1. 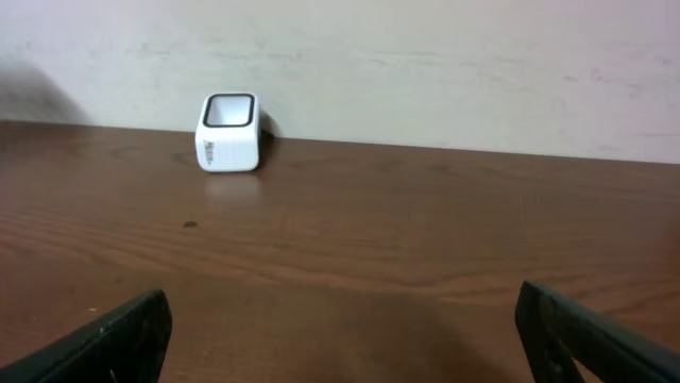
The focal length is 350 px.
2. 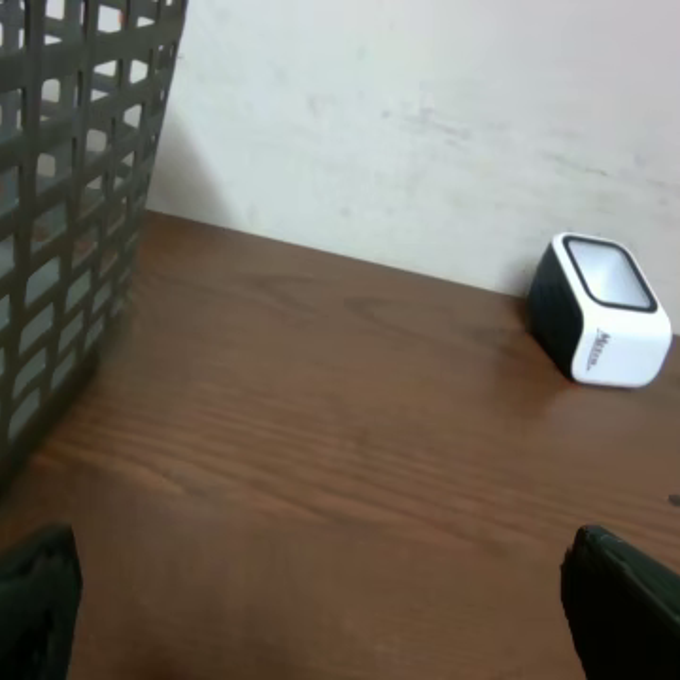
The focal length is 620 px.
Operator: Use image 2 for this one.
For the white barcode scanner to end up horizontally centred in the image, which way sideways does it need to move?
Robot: left
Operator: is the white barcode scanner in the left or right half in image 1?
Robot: left
